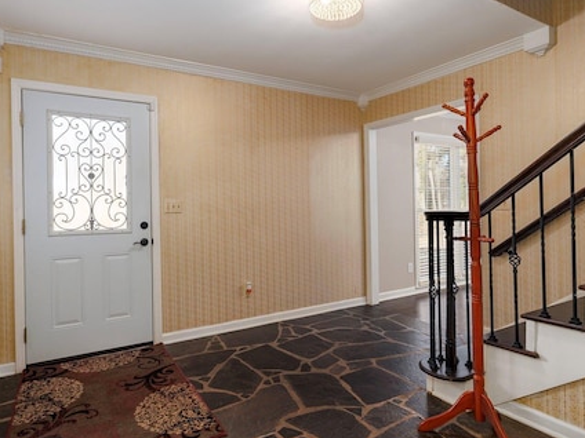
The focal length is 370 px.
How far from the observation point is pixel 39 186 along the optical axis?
2673 millimetres

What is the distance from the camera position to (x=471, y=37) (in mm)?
2964

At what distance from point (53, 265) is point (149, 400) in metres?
1.32

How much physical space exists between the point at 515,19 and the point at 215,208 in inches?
109

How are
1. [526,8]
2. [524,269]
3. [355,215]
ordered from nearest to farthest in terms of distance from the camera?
[526,8] < [524,269] < [355,215]

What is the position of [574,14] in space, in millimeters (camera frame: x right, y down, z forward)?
(2021, -1485, 2774)

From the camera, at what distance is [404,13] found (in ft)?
8.31

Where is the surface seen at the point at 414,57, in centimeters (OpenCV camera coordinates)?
(106, -143, 328)

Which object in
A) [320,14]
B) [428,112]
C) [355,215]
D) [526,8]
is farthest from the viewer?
[355,215]

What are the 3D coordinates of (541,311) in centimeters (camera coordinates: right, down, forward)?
(130, 49, 208)

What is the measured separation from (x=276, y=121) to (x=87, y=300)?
2.41m

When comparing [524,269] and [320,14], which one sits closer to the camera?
[320,14]

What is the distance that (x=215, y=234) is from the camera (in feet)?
11.3

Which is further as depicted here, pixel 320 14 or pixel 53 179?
pixel 53 179

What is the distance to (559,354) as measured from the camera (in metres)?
1.93

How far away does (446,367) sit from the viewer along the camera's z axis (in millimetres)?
2424

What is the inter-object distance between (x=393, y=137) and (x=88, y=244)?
12.4ft

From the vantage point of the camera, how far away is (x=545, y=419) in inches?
81.7

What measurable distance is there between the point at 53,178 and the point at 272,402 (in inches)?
90.6

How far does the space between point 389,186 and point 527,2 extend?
8.24ft

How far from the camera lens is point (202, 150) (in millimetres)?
3340

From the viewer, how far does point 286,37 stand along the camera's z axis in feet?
9.20

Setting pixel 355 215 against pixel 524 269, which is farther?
pixel 355 215
